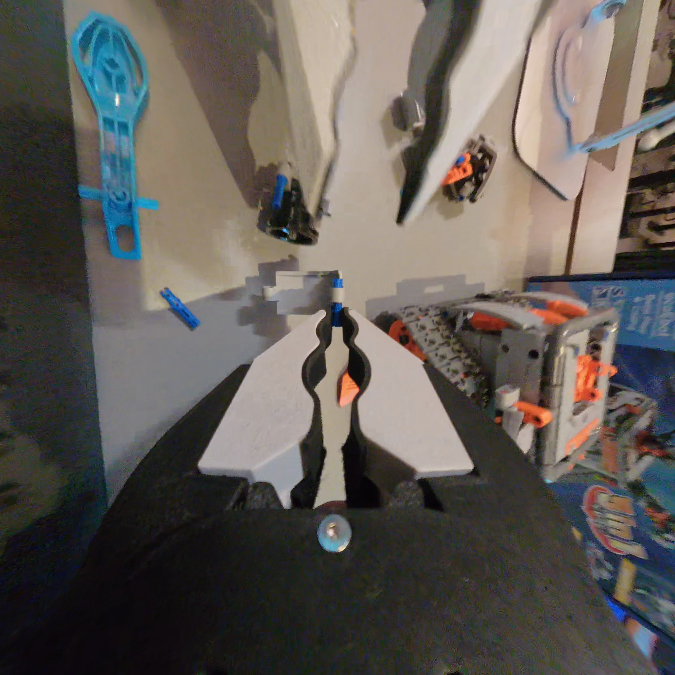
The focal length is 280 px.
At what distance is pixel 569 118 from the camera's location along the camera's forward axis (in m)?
0.322

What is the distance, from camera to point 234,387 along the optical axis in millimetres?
85

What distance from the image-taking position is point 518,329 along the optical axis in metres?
0.163

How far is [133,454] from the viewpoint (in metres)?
0.154

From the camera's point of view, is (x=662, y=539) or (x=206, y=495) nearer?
(x=206, y=495)

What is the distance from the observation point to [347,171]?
197 mm

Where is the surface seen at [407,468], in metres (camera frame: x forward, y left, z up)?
(0.064, -0.016, -0.030)

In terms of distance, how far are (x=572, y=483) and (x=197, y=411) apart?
39.4cm

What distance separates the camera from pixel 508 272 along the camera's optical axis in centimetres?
31.9

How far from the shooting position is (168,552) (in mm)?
47

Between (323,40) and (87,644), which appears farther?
(323,40)

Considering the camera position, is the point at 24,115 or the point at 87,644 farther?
the point at 24,115

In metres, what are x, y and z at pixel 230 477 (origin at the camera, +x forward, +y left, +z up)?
(0.062, 0.023, -0.031)

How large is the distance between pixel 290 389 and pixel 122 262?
120mm

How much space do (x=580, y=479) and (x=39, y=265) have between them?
0.455 meters

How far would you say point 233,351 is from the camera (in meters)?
0.175

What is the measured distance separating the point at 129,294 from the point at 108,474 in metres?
0.095

